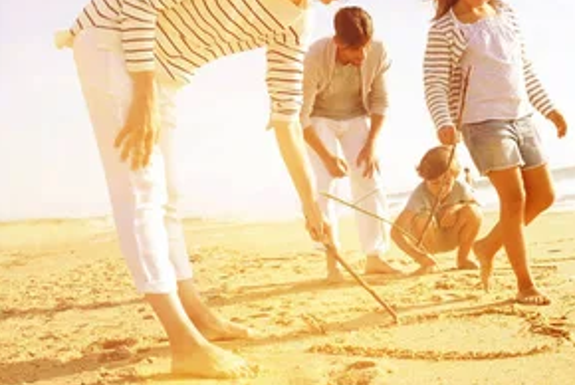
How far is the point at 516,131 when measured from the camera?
3.63 m

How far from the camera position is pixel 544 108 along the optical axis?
13.2 feet

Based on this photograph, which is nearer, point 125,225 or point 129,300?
point 125,225

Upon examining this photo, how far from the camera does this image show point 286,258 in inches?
268

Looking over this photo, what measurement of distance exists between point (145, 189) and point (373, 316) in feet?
4.55

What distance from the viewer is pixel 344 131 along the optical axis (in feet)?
16.4

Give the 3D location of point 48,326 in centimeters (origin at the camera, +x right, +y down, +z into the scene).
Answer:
(-126, 71, 392)

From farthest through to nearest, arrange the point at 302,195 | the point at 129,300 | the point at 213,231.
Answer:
the point at 213,231, the point at 129,300, the point at 302,195

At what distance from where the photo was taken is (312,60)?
4846mm

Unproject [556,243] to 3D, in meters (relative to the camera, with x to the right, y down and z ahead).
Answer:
(2.48, 0.47, 6.10)

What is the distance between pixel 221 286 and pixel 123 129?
276 centimetres

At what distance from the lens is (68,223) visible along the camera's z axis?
22.9m

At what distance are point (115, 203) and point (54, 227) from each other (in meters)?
19.7

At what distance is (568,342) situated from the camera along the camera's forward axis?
2.51 m

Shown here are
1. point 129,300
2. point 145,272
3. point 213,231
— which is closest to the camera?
point 145,272

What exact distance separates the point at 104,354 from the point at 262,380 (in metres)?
0.96

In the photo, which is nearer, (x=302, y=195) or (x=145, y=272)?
(x=145, y=272)

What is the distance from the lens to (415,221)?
5.29 metres

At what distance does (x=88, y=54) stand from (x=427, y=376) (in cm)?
162

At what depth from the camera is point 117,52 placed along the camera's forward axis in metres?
2.53

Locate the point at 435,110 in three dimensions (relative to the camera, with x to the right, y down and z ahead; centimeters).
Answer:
(81, -45, 368)

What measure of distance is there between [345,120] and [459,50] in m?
1.42

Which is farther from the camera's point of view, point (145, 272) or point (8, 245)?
point (8, 245)
